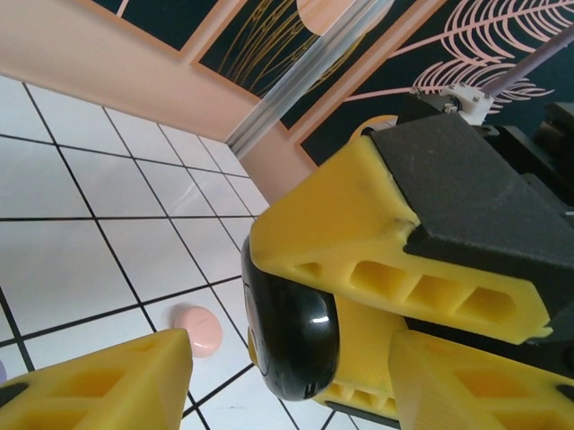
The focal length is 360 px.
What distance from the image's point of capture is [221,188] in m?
0.598

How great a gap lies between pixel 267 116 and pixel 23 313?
62.3 centimetres

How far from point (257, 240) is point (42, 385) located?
0.169 feet

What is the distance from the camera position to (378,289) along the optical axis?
81 millimetres

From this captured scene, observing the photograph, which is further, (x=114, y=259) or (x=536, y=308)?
(x=114, y=259)

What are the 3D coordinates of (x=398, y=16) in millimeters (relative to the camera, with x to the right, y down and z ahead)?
(218, -385, 675)

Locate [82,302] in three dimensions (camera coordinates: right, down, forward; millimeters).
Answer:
(-161, 68, 281)

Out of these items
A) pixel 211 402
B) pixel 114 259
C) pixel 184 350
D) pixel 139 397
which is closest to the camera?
pixel 139 397

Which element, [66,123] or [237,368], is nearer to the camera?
[237,368]

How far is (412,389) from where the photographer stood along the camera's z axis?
0.251 ft

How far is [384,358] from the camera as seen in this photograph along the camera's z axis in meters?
0.118

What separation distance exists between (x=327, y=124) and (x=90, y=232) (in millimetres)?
533

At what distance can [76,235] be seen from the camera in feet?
1.045

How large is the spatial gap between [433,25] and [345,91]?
194 mm

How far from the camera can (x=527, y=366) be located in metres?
0.070

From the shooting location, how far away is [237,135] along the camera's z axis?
2.626ft

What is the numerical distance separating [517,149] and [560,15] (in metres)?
0.664

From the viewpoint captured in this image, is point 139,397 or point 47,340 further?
point 47,340

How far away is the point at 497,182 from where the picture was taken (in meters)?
0.074

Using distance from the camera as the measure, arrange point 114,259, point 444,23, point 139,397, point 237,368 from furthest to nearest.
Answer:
1. point 444,23
2. point 237,368
3. point 114,259
4. point 139,397

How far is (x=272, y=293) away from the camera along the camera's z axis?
0.087 m

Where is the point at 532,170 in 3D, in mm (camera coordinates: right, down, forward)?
(71, -13, 101)

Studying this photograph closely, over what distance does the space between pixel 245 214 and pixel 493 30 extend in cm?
53.2
